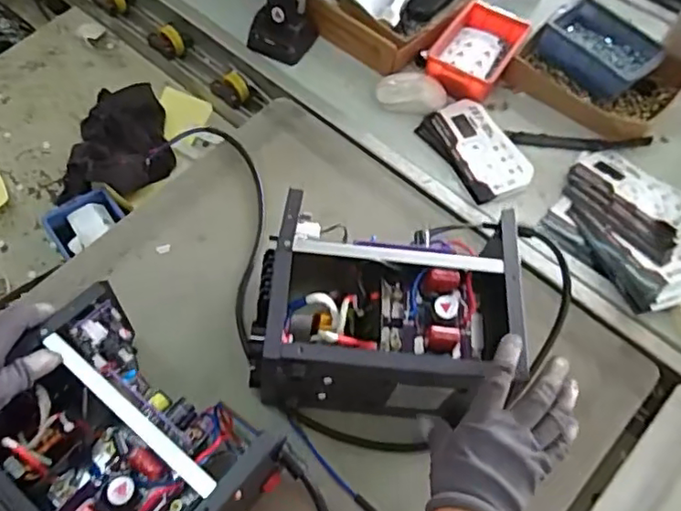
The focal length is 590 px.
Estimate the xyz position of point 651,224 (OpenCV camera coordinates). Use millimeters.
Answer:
(374, -35, 771)

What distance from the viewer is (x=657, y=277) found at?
0.73 metres

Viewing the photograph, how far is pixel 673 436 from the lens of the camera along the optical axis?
0.66 metres

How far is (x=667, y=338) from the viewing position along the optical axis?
0.70 meters

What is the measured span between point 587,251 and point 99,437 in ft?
1.95

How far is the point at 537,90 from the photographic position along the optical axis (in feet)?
2.92

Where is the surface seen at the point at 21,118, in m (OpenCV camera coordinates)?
(-0.511, -0.218, 0.911)

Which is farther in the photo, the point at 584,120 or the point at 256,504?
the point at 584,120

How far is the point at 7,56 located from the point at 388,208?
69.7 centimetres

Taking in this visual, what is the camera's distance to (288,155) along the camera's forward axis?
0.82 meters

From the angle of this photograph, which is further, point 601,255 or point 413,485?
point 601,255

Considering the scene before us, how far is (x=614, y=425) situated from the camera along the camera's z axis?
65.8 centimetres

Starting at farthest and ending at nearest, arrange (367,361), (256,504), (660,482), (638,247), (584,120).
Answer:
(584,120)
(638,247)
(660,482)
(256,504)
(367,361)

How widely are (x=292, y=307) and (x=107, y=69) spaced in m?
0.64

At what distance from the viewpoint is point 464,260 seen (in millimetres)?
574

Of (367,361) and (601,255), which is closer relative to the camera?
(367,361)

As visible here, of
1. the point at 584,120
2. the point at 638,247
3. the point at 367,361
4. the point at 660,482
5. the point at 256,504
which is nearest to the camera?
the point at 367,361

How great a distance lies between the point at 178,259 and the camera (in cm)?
71.1

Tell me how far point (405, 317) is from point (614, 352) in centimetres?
28.3

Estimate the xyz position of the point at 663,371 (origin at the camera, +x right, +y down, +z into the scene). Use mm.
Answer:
(358, 133, 702)

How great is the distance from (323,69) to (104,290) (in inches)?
19.87

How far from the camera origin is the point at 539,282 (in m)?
0.74

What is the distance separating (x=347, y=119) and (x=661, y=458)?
554mm
